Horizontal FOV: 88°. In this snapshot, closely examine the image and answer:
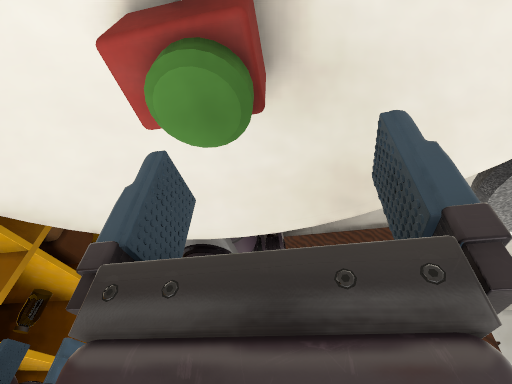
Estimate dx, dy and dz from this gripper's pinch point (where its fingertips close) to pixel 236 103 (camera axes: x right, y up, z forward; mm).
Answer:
(-20, 41, 35)

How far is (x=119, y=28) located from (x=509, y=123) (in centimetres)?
35.2

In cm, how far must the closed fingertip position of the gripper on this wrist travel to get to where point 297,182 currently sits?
21.1

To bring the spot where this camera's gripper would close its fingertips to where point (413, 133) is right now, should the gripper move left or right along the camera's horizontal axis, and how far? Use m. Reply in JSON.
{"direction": "right", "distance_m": 0.048}

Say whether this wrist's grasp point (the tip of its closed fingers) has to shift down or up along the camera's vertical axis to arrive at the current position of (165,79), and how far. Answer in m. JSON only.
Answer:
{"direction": "up", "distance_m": 0.052}

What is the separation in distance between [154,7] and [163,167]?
0.477ft

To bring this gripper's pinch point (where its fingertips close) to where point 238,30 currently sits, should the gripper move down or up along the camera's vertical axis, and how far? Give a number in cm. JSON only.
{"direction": "up", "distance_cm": 8.1}

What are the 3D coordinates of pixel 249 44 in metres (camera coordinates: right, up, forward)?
(-0.004, 0.091, 0.163)

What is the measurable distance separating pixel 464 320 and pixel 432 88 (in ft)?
0.83

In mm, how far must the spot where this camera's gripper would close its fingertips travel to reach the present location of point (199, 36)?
94

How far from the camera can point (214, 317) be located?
6.1 cm

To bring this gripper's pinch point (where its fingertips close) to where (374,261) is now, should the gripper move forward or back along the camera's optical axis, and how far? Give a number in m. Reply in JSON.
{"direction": "back", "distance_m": 0.070}

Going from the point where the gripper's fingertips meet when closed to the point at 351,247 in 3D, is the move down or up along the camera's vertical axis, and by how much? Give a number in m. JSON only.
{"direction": "down", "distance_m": 0.027}

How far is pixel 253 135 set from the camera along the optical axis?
28.5 centimetres

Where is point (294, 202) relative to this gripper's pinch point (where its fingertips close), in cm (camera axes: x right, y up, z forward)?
(4.5, -2.8, 23.6)

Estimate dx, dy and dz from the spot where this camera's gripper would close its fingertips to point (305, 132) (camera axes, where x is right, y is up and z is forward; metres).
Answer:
(0.044, 0.049, 0.149)

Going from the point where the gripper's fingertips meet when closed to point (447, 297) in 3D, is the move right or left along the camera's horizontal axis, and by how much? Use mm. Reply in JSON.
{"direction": "right", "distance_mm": 30}

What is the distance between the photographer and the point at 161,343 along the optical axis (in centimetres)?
6.1

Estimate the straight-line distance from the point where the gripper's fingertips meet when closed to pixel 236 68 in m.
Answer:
0.07

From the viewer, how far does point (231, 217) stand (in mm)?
398
